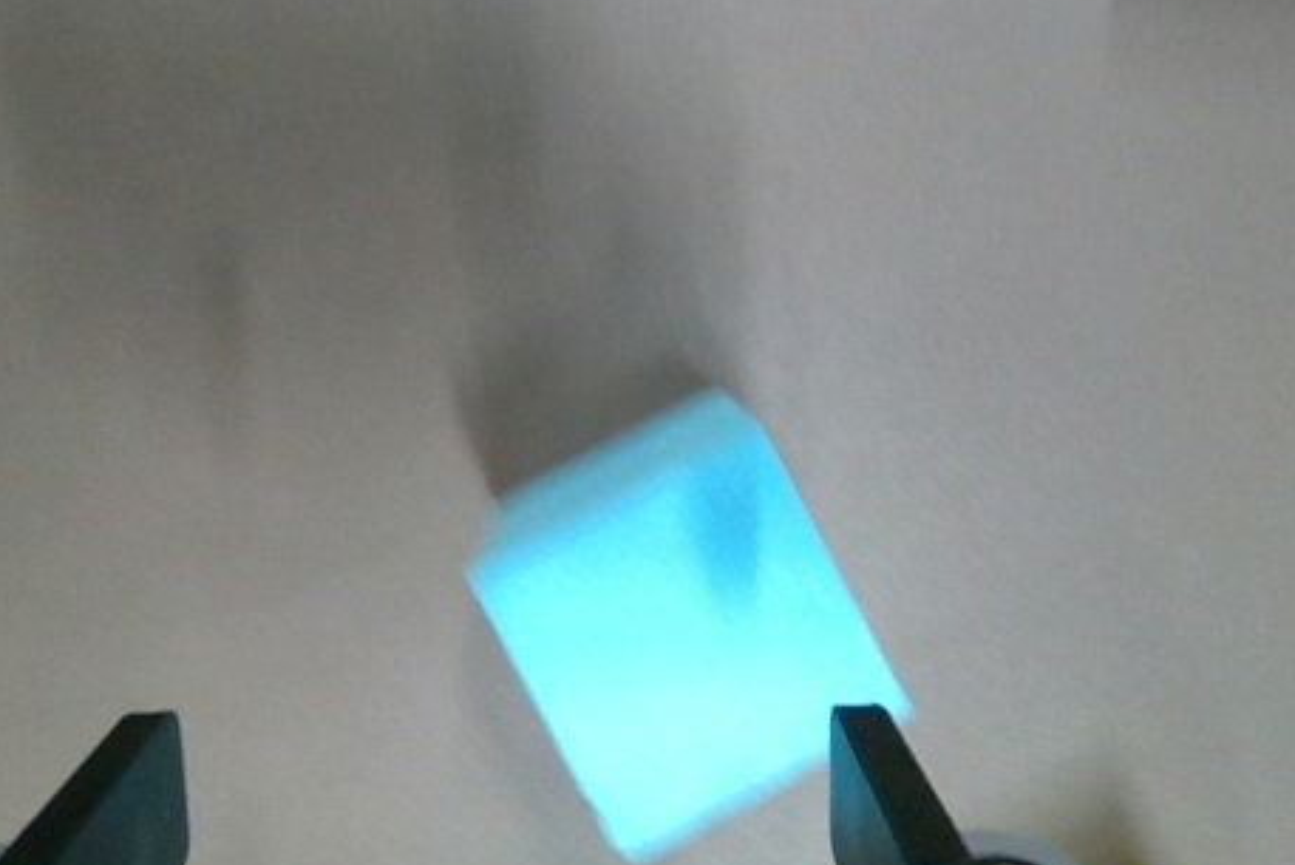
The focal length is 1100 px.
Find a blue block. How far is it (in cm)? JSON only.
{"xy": [673, 614], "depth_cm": 18.8}
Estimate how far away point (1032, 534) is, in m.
0.251
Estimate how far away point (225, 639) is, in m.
0.250
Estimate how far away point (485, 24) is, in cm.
24.4
